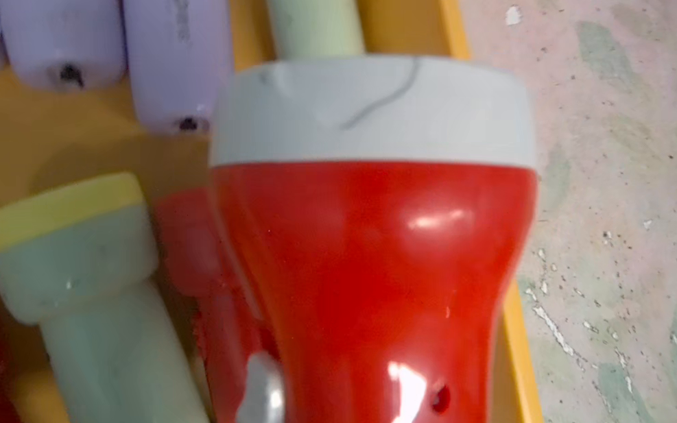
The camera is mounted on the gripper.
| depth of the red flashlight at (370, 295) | 0.063 m |
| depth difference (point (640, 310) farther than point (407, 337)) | 0.188 m |
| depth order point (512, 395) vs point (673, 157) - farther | Point (673, 157) |
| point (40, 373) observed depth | 0.175 m |
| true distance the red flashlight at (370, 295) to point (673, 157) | 0.286 m |
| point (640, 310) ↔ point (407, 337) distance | 0.249 m |
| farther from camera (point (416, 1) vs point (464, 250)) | Point (416, 1) |
